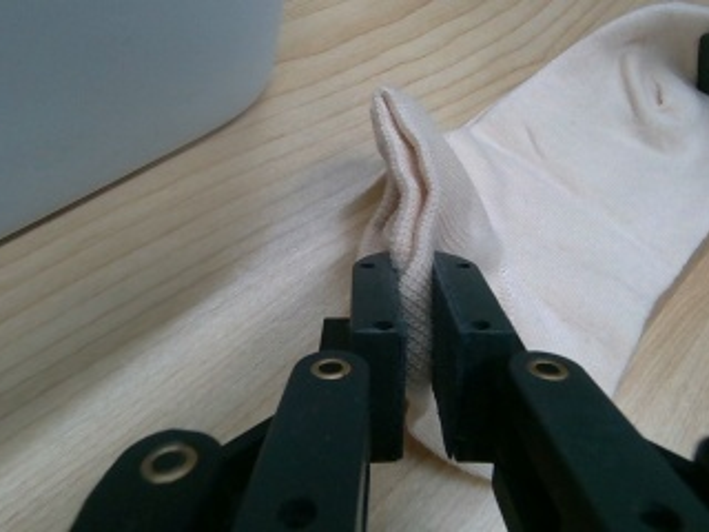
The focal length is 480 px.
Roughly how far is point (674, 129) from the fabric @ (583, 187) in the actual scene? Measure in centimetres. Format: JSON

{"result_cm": 5.0}

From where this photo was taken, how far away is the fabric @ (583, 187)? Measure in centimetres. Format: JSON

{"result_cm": 16.0}

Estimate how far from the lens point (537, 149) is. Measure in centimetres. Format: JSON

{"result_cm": 16.4}

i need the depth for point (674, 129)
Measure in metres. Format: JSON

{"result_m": 0.175}

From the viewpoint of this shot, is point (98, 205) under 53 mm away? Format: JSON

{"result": false}

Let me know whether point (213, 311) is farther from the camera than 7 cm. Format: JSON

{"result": true}

